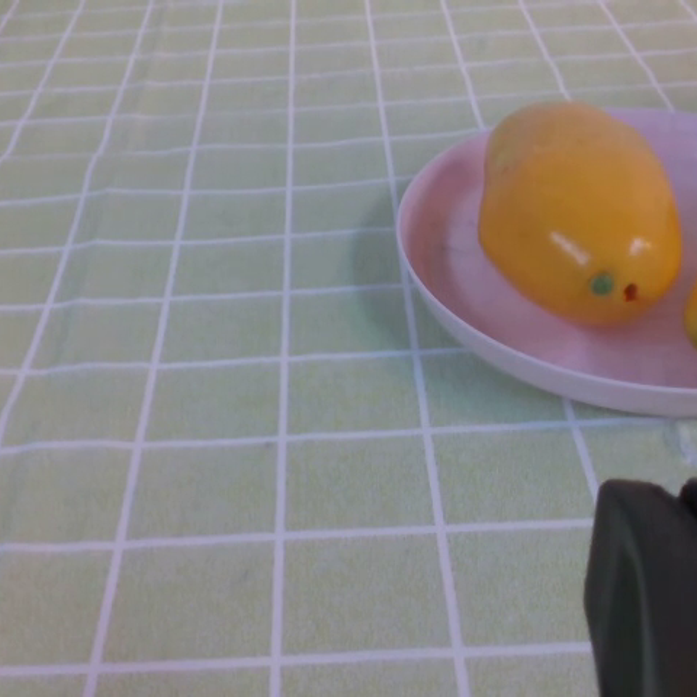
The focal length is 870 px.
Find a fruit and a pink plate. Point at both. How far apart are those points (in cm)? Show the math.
Fruit: at (580, 228), depth ≈ 28.6 cm
Pink plate: at (643, 369), depth ≈ 30.8 cm
Difference across the image ≈ 5.4 cm
Depth difference = 30.8 − 28.6 = 2.2 cm
Total distance = √(difference across the image² + depth difference²) = √(5.4² + 2.2²) = 5.8 cm
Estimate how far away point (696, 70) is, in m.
0.480
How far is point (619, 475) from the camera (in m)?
0.277
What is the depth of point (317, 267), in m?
0.368
